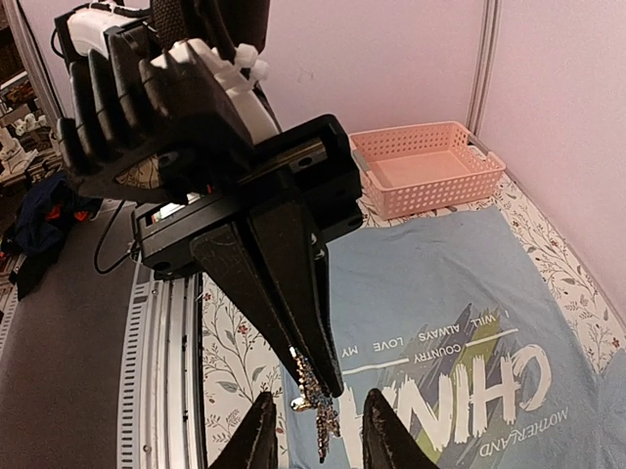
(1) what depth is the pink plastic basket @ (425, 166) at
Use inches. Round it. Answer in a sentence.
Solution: From the viewpoint of this photo, the pink plastic basket @ (425, 166) is 29in away.
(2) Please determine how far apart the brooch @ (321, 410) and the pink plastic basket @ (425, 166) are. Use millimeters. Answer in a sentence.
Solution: The straight-line distance between the brooch @ (321, 410) and the pink plastic basket @ (425, 166) is 716mm.
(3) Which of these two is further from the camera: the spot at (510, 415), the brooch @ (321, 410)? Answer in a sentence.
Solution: Of the spot at (510, 415) and the brooch @ (321, 410), the more remote from the camera is the spot at (510, 415).
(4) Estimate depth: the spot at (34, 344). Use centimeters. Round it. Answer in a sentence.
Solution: The spot at (34, 344) sits 46cm from the camera.
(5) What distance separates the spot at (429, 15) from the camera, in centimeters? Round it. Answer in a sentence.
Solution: Relative to the camera, the spot at (429, 15) sits at a depth of 61cm.
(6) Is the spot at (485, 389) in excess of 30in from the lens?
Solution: No.
